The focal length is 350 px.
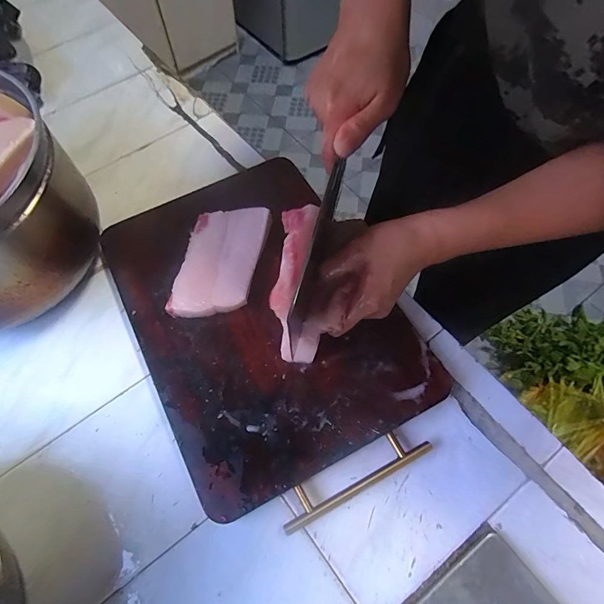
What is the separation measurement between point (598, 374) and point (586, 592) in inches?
33.00

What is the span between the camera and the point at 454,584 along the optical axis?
0.274m

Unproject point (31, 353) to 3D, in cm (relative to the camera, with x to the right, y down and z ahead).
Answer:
(-29.2, 5.7, 36.5)

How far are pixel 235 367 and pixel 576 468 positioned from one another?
0.328 m

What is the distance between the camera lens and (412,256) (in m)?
0.307

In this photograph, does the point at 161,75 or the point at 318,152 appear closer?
the point at 161,75

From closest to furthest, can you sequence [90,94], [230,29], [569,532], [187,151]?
[569,532] < [187,151] < [90,94] < [230,29]

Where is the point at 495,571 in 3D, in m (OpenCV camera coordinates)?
(0.159, 0.224, 0.278)

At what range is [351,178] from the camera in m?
1.490

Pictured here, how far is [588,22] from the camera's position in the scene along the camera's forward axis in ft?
0.724

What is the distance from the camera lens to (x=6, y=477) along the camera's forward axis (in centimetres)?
31.0

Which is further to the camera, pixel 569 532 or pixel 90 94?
pixel 90 94

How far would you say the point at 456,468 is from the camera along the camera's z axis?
0.322 meters

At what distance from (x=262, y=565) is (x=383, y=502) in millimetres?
119

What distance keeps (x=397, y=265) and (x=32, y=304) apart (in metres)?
0.349

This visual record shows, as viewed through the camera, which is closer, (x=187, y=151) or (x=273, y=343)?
(x=273, y=343)

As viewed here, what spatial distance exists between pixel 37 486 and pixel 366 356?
0.336 meters

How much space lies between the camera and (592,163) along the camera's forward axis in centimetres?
29.8

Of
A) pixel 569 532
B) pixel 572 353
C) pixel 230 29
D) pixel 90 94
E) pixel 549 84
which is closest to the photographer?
pixel 549 84

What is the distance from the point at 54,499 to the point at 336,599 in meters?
0.267

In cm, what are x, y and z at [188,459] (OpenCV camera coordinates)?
(-10.2, 14.2, 30.1)

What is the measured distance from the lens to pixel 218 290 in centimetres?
35.8

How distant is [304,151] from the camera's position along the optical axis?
4.940ft
